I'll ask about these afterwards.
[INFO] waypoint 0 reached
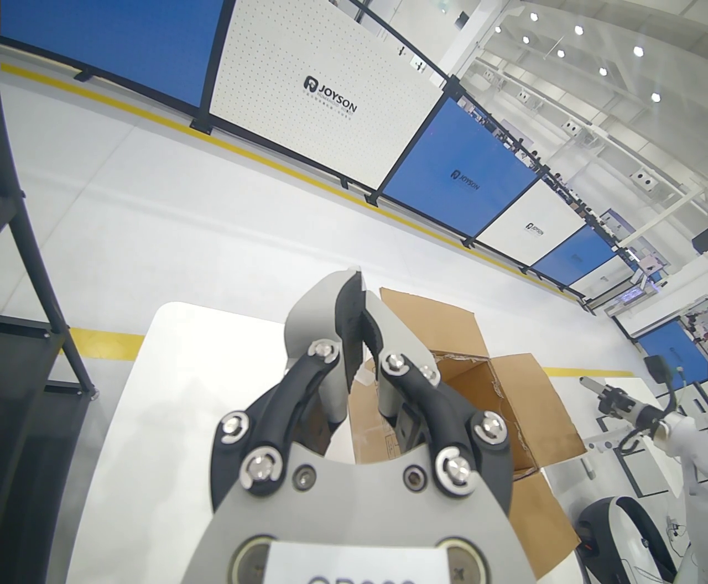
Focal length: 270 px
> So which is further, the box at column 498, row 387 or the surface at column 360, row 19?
the surface at column 360, row 19
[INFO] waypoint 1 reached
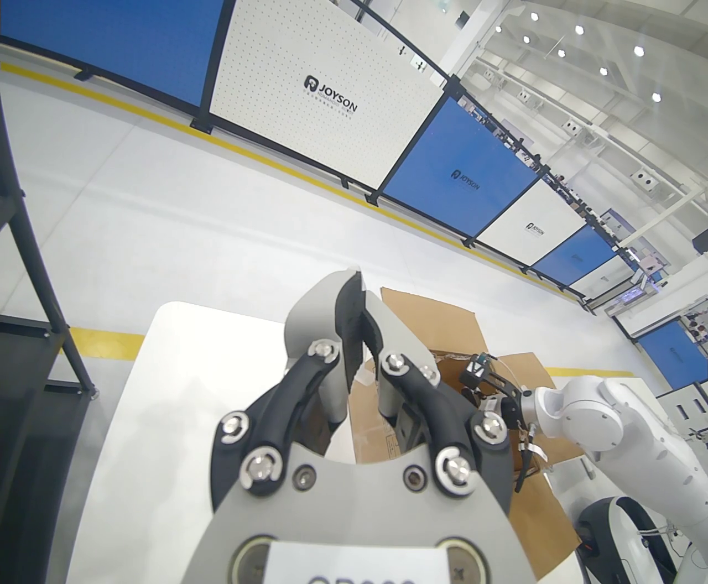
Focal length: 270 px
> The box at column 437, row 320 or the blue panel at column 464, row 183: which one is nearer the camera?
the box
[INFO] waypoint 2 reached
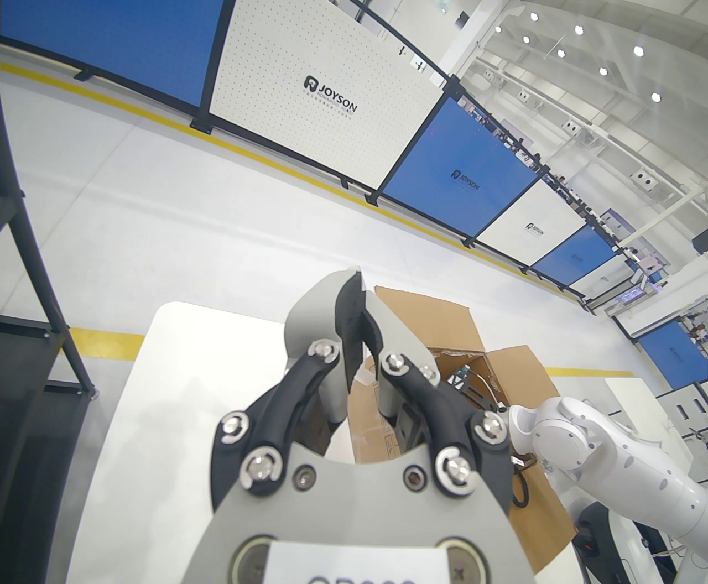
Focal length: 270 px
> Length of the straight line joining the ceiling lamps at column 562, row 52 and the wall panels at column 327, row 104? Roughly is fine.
approximately 5.0 m
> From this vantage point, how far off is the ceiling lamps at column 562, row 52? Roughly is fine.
approximately 3.9 m
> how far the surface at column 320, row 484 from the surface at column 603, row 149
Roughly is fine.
approximately 6.3 m
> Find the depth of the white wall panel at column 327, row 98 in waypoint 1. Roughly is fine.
approximately 1.8 m
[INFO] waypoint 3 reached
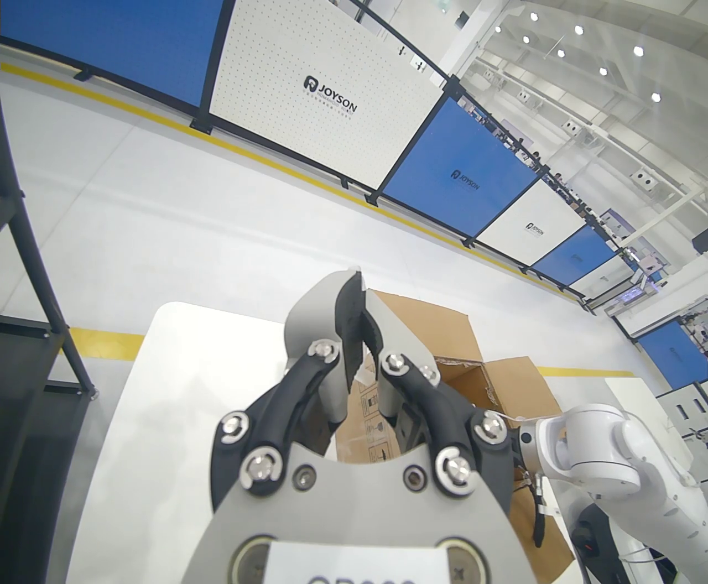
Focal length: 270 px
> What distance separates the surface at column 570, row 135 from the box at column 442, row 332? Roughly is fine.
approximately 5.9 m
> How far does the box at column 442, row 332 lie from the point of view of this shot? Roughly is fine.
approximately 0.6 m
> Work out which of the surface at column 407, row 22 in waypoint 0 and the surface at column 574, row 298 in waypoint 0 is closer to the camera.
the surface at column 407, row 22 in waypoint 0
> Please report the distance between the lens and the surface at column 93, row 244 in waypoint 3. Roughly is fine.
approximately 1.0 m
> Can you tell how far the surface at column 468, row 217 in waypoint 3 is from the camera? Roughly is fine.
approximately 2.8 m
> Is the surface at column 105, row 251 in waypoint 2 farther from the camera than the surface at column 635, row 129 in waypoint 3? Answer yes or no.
no
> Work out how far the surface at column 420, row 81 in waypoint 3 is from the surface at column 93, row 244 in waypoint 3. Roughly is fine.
approximately 2.2 m
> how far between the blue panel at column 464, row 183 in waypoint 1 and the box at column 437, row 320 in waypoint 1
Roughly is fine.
approximately 2.4 m
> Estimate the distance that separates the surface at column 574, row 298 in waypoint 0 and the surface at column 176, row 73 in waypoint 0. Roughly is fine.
approximately 5.5 m
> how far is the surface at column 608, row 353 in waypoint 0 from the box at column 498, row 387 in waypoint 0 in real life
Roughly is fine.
approximately 4.3 m
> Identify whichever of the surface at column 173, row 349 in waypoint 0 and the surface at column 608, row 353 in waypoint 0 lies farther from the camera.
the surface at column 608, row 353 in waypoint 0
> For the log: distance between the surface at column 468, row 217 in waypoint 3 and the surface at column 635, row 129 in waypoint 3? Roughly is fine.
approximately 4.0 m
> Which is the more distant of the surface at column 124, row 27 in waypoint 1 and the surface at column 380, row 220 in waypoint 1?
the surface at column 380, row 220 in waypoint 1
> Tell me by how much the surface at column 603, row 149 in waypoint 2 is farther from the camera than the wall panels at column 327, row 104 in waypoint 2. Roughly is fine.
approximately 2.3 m
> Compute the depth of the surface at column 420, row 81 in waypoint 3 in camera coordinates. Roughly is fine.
approximately 1.8 m
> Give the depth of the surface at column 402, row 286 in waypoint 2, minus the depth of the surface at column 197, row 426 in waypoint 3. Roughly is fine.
1.6 m
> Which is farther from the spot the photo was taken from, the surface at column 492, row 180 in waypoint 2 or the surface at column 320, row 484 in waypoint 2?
the surface at column 492, row 180 in waypoint 2
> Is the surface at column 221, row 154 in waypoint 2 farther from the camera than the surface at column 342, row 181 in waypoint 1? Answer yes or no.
no
